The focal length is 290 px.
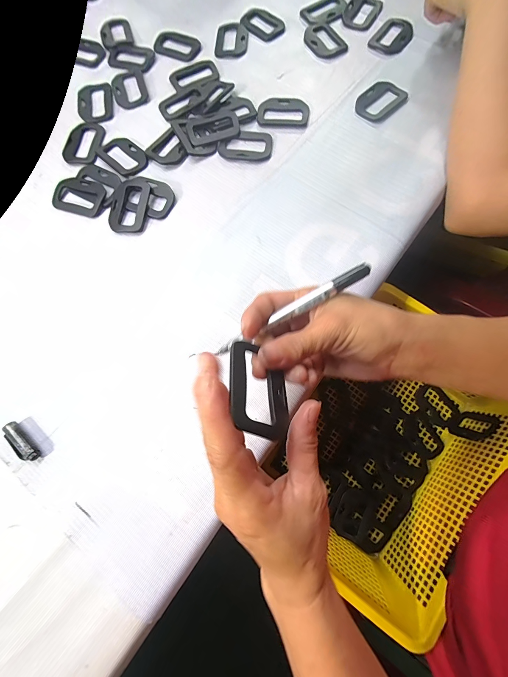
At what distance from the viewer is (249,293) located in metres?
0.290

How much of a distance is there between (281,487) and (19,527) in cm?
23.0

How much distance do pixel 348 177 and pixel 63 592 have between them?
1.504 ft

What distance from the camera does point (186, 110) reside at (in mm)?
359

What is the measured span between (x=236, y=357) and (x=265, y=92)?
0.374m

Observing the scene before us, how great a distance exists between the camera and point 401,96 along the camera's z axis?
1.146 ft

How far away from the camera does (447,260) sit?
0.528m

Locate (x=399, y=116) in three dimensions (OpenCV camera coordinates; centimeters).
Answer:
(16.9, -25.9, 34.0)

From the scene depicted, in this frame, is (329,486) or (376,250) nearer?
(376,250)

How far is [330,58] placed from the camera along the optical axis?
373 mm

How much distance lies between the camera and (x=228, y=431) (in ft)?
0.464

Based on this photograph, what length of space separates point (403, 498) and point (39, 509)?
410mm

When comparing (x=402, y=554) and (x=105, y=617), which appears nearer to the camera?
(x=105, y=617)

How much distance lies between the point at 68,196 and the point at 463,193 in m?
0.419

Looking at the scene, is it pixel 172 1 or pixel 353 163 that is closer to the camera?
pixel 353 163

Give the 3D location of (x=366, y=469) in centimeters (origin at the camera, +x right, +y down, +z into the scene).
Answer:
(15.4, 17.9, 40.0)

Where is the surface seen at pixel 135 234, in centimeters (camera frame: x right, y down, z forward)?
(-12.7, -11.3, 31.4)

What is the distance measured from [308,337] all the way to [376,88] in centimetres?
36.2

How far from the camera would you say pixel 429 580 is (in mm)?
304

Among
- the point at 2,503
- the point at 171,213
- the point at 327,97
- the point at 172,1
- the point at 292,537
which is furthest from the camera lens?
the point at 172,1

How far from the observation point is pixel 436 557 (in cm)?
31.2

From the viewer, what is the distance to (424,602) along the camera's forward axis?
0.296 metres

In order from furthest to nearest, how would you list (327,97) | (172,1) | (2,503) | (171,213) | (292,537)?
1. (172,1)
2. (327,97)
3. (171,213)
4. (2,503)
5. (292,537)
